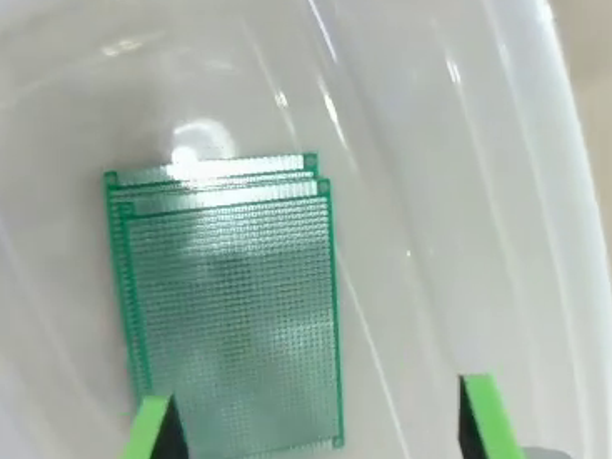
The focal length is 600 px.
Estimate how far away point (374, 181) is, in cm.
24.5
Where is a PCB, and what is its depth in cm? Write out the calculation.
Position in the image: (229, 312)
Endpoints: (122, 321), (338, 300)
Span in pixels = √((338 - 122)² + (321 - 300)²) = 217 px
True span ≈ 8.7 cm
Depth = focal length × true span / span in pixels = 600 × 8.7 / 217 = 24.1 cm
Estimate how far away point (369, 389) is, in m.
0.27
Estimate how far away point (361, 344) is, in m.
0.26
